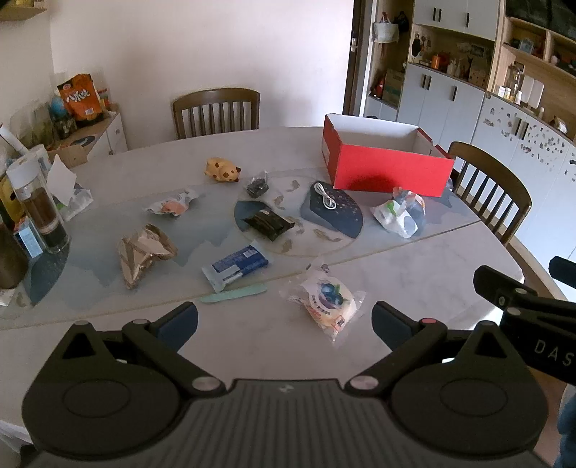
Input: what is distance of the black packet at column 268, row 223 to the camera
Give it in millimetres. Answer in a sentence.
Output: Seen from the camera, the black packet at column 268, row 223 lies at a depth of 443 millimeters.
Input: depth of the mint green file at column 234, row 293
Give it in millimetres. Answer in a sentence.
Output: In camera coordinates, the mint green file at column 234, row 293 has a depth of 368 millimeters.
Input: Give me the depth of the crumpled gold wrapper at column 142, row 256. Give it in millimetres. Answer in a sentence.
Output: The crumpled gold wrapper at column 142, row 256 has a depth from the camera of 368 millimeters.
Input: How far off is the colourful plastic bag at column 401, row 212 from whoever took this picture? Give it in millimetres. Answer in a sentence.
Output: The camera depth at the colourful plastic bag at column 401, row 212 is 462 millimeters.
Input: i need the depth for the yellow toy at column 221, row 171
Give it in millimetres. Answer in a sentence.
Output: The yellow toy at column 221, row 171 is at a depth of 556 millimeters.
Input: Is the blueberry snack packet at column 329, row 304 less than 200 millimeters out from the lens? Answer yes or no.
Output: no
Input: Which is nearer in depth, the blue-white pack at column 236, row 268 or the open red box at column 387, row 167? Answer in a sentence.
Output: Comparing the blue-white pack at column 236, row 268 and the open red box at column 387, row 167, the smaller distance from the camera belongs to the blue-white pack.
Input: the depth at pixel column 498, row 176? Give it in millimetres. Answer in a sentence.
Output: The camera is separated from pixel column 498, row 176 by 785 millimeters.
